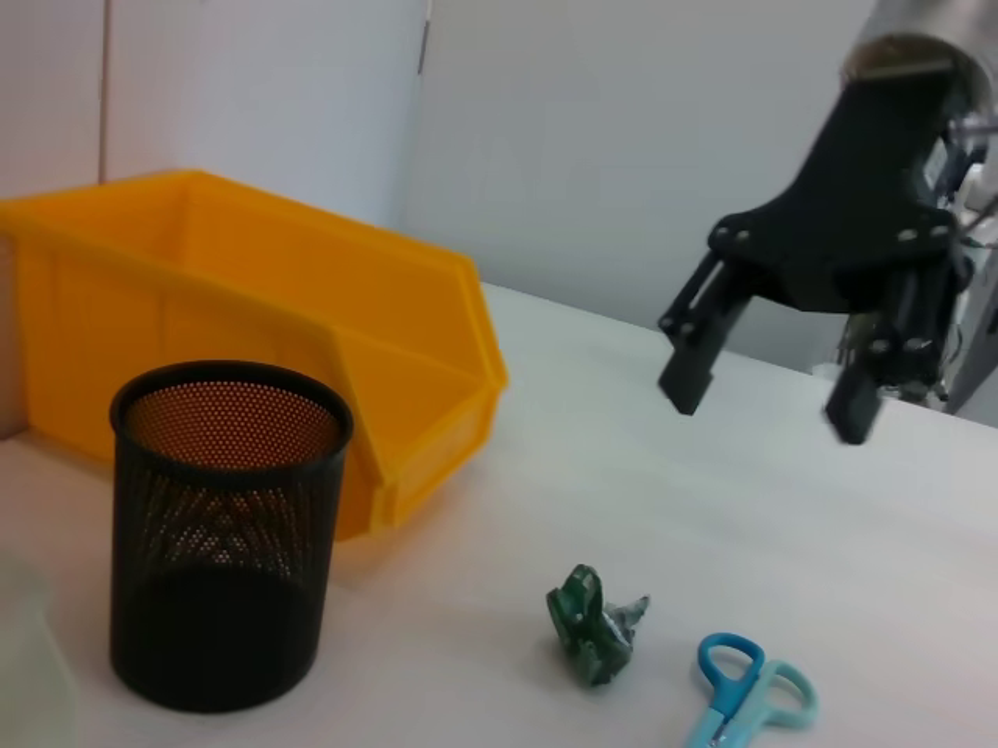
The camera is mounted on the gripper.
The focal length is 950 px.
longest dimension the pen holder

The span of the pen holder along its longest direction is 128 millimetres.

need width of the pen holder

The estimated width of the pen holder is 75 millimetres.

